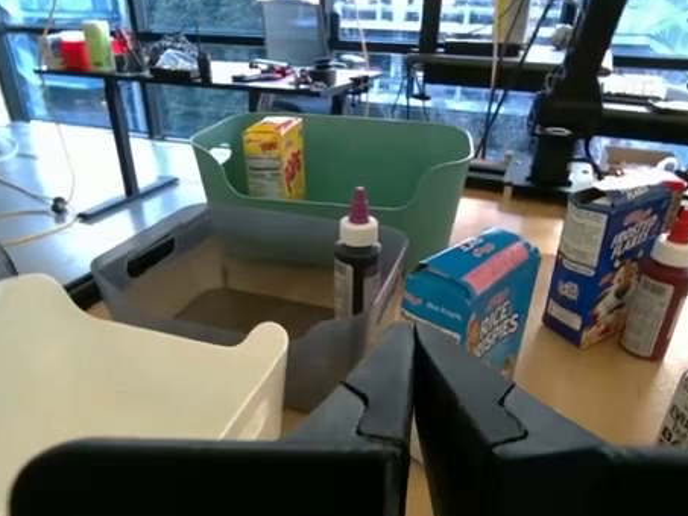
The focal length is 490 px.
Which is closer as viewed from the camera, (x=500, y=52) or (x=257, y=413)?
(x=257, y=413)

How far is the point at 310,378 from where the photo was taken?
12.05 inches

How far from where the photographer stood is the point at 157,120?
371.2 cm

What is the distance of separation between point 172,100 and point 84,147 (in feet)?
2.549

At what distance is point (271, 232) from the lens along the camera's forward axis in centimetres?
43.0

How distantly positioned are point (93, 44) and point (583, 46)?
2285 mm

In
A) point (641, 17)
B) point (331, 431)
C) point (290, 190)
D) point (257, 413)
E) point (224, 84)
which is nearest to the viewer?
point (331, 431)

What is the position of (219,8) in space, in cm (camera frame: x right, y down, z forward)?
(-86.9, -175.1, 346.4)

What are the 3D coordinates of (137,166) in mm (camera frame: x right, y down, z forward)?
(-1415, -631, 3424)

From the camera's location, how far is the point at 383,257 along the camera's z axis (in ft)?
1.251

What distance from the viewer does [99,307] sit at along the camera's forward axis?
43.7 centimetres

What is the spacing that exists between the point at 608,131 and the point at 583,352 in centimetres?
83.1

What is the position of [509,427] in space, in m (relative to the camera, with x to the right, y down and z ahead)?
(0.021, 0.022, 0.061)

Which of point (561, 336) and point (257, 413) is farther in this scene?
point (561, 336)

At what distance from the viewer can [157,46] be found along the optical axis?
2.405 m

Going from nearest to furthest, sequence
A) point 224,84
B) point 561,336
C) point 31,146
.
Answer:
1. point 561,336
2. point 224,84
3. point 31,146

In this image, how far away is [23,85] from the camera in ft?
12.892

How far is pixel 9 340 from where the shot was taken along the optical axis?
31.0 cm

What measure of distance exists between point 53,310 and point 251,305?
158 millimetres

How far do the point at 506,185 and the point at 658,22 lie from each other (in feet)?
9.649

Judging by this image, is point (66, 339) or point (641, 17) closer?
point (66, 339)

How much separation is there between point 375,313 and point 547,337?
0.174 metres

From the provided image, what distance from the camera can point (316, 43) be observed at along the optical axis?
3.148m
